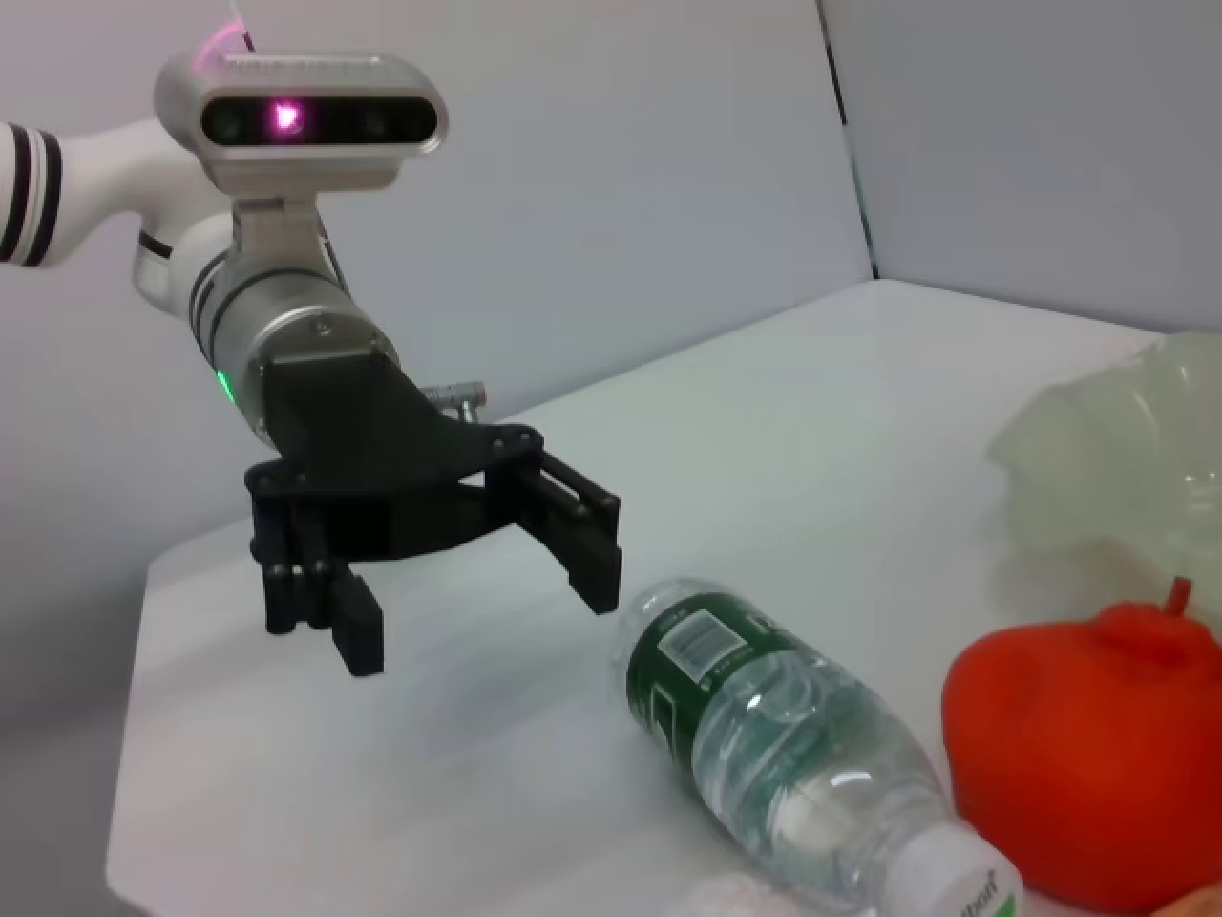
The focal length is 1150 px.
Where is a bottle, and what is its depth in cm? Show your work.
Pixel: (787, 746)
Opposite edges: (734, 837), (885, 706)
Size in the image = √((885 - 734)² + (837 - 706)²) = 200 px
Actual size ≈ 5.9 cm
Distance from the camera = focal length × actual size / size in the image = 1150 × 5.9 / 200 = 33.9 cm
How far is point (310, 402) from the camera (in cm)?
33.7
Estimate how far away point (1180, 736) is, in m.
0.298
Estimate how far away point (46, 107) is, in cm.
73.7
